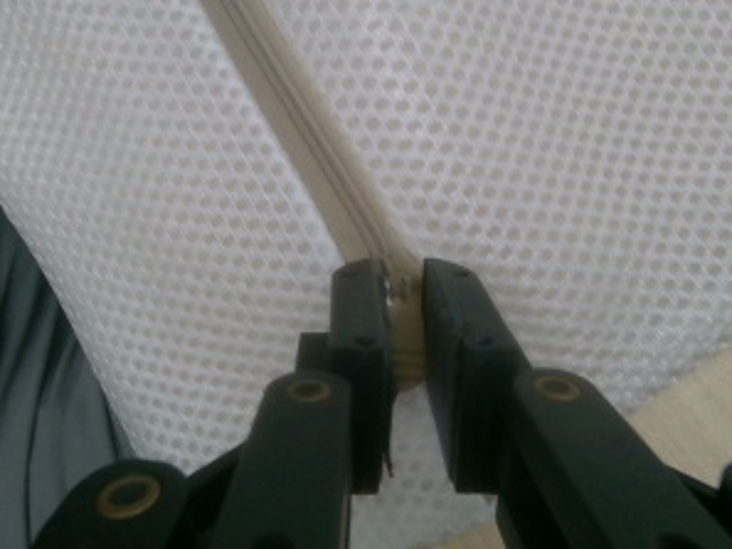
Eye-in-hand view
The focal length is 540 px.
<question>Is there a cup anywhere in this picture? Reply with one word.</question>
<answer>No</answer>
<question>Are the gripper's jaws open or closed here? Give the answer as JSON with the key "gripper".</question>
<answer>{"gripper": "closed"}</answer>
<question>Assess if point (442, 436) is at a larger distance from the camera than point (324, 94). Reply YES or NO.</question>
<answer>NO</answer>
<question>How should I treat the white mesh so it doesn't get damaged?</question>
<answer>Handle gently, avoid snagging it</answer>
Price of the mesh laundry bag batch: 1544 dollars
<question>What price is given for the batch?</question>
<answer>The batch is priced at 1544 dollars.</answer>
